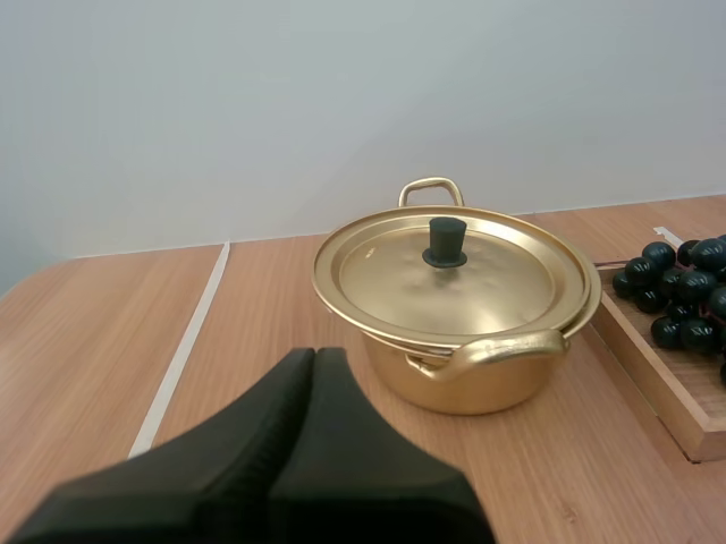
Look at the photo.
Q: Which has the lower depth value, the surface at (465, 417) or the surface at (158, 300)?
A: The surface at (465, 417)
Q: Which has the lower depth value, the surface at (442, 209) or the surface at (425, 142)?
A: The surface at (442, 209)
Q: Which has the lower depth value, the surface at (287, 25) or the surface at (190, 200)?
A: The surface at (287, 25)
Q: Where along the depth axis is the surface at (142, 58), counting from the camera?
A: Approximately 390 mm
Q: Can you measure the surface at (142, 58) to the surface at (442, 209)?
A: Approximately 300 mm
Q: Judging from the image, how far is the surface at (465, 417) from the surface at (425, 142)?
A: Approximately 283 mm
